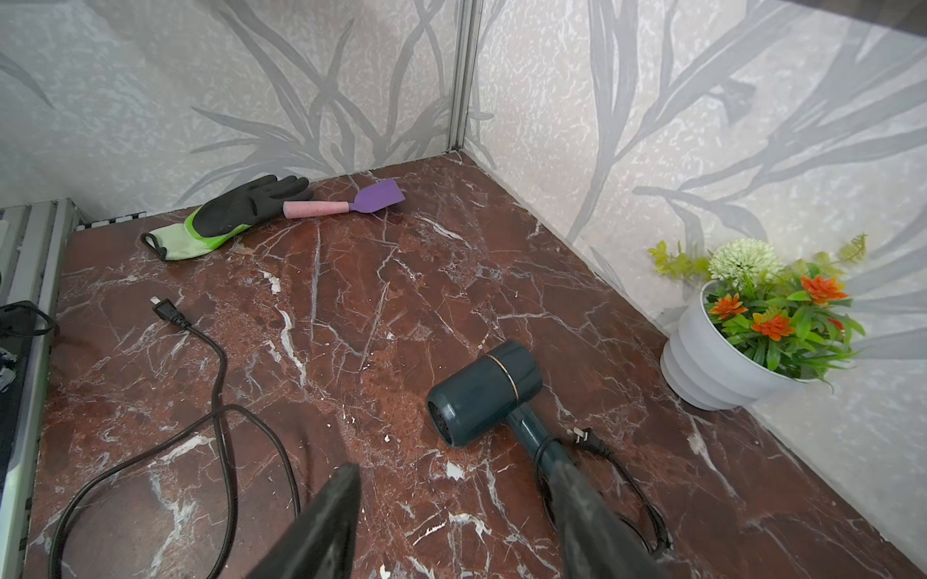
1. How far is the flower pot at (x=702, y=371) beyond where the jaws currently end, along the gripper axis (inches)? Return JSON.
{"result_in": 9.3}
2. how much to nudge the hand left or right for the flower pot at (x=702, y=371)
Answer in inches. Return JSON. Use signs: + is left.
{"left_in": -11.2}
